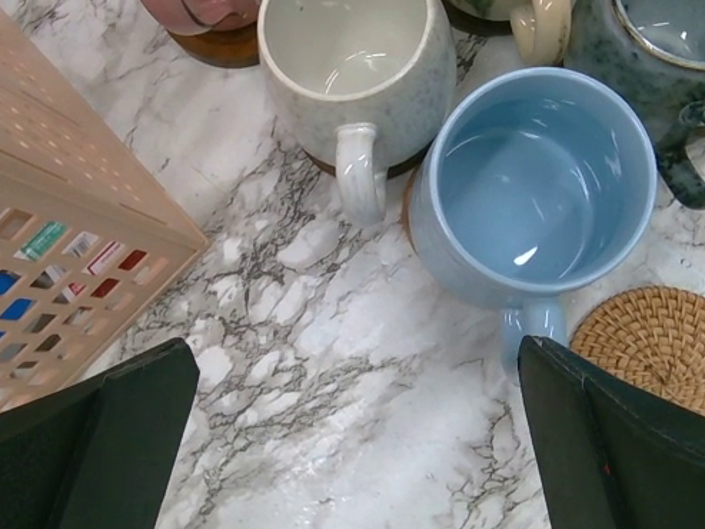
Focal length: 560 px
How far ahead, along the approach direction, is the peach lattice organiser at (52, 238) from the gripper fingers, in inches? 3.4
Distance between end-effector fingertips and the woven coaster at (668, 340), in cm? 20.8
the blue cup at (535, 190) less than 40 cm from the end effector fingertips yes
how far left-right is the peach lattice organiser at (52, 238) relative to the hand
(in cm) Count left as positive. 13.3
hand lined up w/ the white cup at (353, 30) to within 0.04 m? yes
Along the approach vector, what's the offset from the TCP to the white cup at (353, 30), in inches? 8.7
